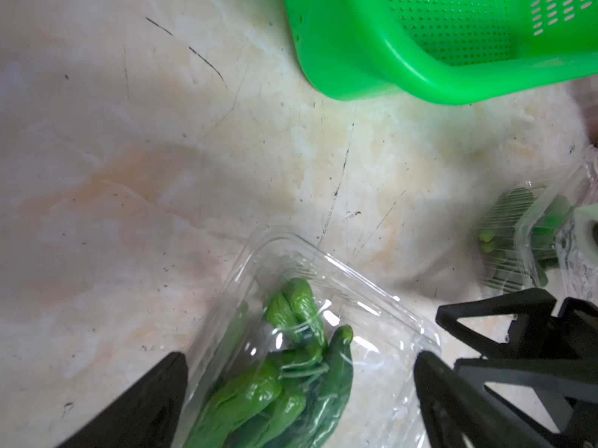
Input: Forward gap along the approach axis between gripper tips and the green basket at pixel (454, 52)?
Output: approx. 23.2 centimetres
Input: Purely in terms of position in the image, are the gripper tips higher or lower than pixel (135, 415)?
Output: higher
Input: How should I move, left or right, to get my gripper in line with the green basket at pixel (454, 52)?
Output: right
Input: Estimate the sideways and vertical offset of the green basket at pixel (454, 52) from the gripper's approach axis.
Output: right by 15.3 centimetres, up by 11.6 centimetres
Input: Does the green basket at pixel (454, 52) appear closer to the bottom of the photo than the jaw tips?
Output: no
